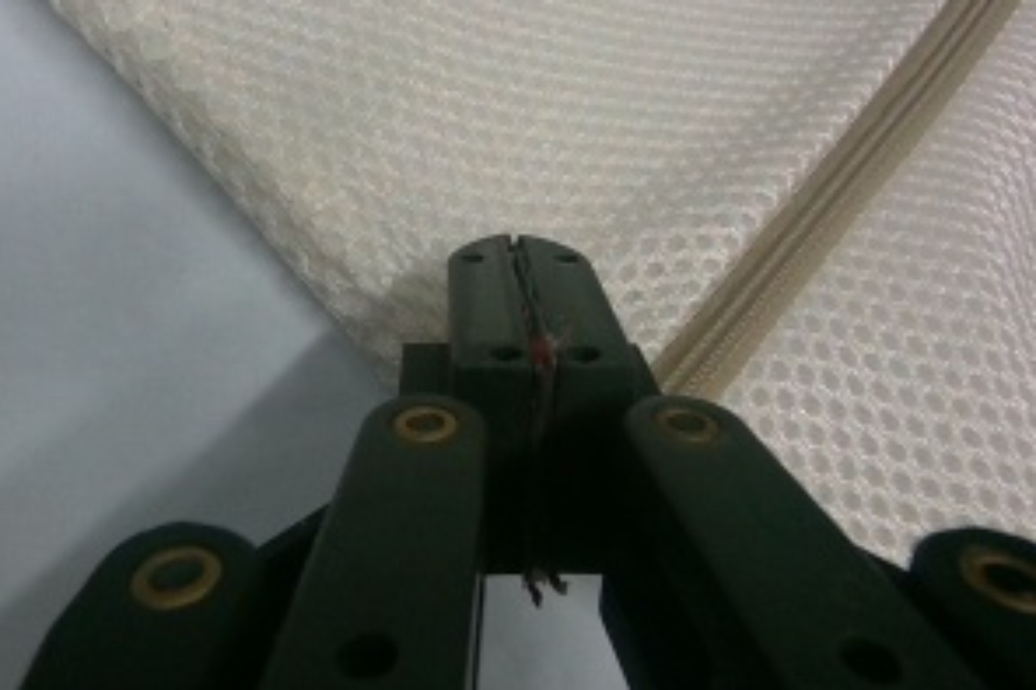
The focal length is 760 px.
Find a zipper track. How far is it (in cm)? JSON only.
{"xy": [694, 366], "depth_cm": 9.9}
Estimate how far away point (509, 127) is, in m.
0.120
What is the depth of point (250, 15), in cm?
11.3
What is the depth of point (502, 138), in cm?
11.9
